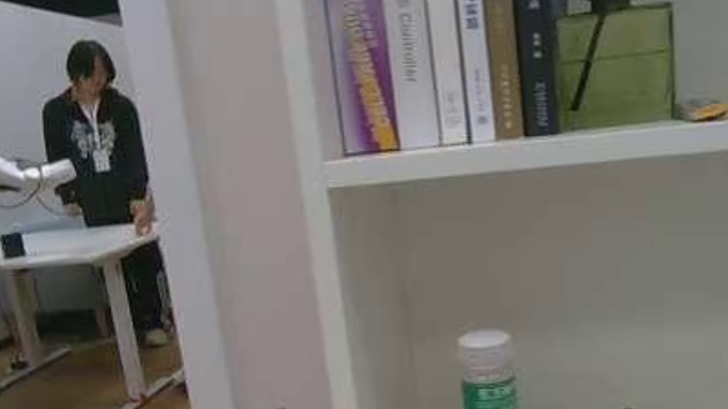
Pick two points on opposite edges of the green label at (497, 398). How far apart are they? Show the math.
True size ≈ 3.8 cm
Endpoints: (465, 401), (516, 397)
Size in the image = sqrt((516 - 465)^2 + (401 - 397)^2) = 51 px
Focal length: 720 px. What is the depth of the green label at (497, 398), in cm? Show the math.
Depth = focal length * true size / size in the image = 720 * 3.8 / 51 = 53.6 cm
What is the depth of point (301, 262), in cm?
77.1
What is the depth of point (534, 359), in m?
0.748
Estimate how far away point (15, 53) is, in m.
4.421
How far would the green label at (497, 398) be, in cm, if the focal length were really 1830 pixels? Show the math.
Depth = focal length * true size / size in the image = 1830 * 3.8 / 51 = 136.4 cm
